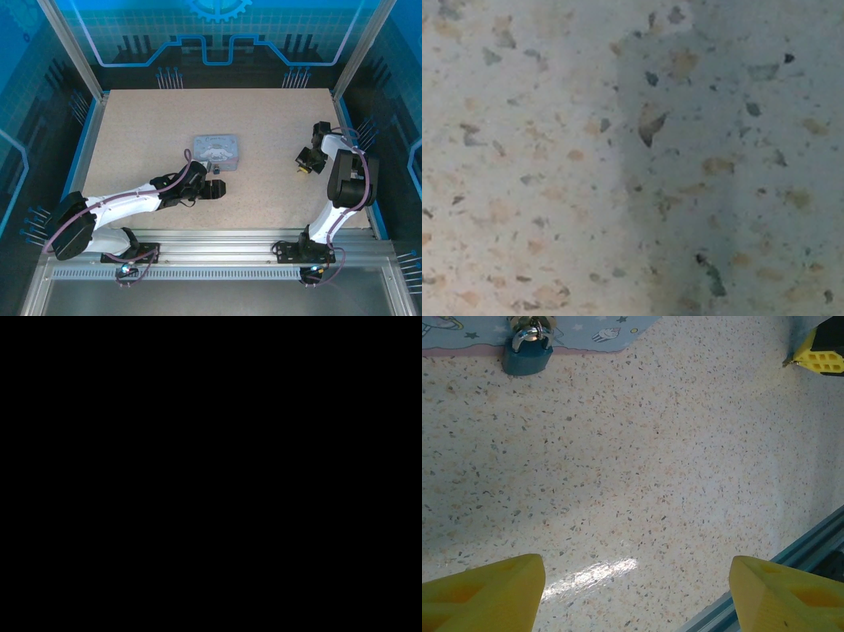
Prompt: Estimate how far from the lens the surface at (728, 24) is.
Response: Depth: 3.1 in.

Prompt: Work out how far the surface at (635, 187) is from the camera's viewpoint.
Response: About 3.6 in.

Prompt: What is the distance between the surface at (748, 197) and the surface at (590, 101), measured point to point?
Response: Somewhere around 1.0 in.

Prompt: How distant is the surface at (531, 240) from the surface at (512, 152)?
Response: Best guess: 0.6 in.

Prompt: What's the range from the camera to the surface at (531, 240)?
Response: Its depth is about 3.8 in.

